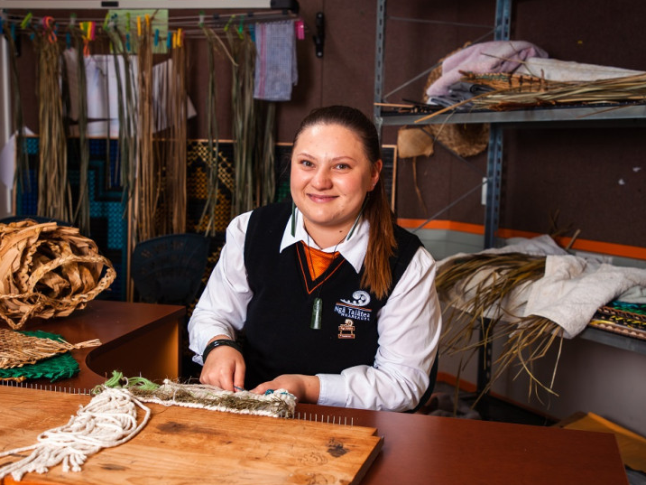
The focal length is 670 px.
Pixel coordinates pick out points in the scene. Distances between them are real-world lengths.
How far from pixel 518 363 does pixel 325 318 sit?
1.79 meters

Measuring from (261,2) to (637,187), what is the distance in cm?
189

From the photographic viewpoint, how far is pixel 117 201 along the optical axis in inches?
152

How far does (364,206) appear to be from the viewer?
1.82 metres

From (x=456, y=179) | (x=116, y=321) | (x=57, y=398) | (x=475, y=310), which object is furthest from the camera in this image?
(x=456, y=179)

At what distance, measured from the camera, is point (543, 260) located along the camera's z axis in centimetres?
252

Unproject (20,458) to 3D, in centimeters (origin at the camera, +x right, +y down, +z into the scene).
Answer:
(-44, 31, 97)

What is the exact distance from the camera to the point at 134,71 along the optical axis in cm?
370

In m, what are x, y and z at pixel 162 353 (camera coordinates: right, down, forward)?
(-0.51, 0.35, 2.13)

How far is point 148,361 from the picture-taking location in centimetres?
208

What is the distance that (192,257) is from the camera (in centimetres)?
298

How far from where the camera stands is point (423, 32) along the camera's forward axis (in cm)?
347

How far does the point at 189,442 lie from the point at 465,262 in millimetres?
1843

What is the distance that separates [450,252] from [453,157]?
1.62 ft

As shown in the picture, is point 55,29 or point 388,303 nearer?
point 388,303

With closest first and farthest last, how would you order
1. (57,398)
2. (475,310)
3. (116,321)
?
(57,398) < (116,321) < (475,310)

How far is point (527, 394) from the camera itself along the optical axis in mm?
3235

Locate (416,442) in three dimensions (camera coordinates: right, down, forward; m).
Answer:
(0.16, 0.34, 1.15)

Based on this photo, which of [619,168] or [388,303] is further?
[619,168]

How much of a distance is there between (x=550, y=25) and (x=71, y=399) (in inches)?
103

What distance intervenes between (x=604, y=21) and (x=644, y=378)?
4.81 ft

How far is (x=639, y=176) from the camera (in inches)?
108

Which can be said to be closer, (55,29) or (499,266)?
(499,266)
